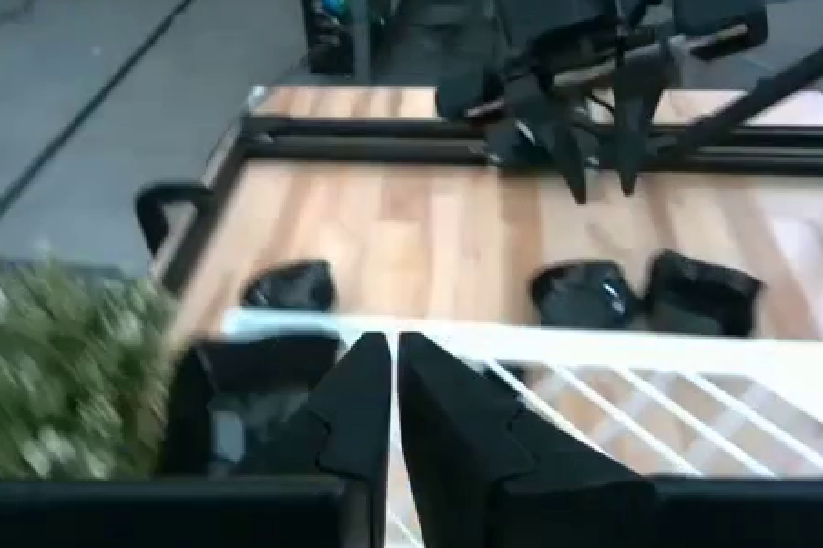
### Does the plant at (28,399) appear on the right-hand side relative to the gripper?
No

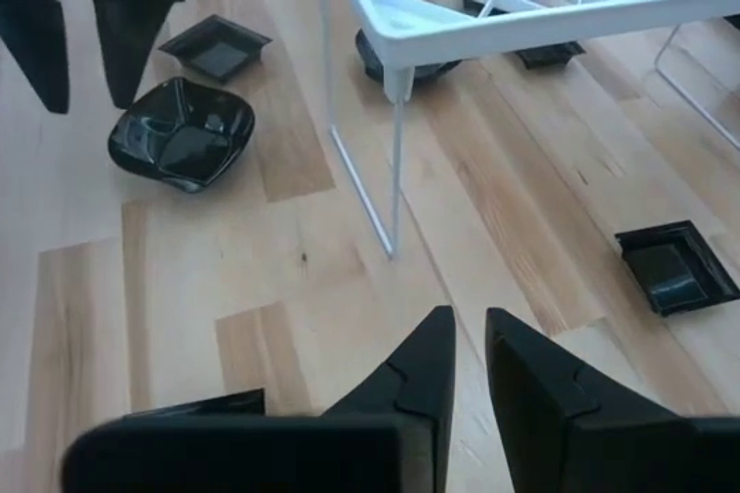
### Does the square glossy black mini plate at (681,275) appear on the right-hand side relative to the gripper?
Yes

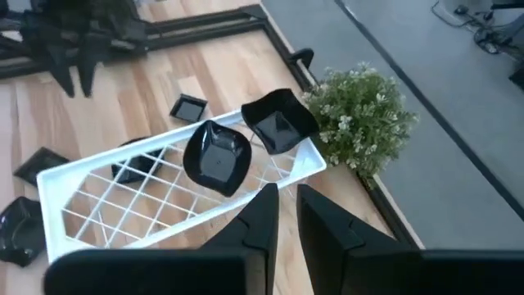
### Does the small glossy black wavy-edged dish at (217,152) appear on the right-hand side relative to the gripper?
No

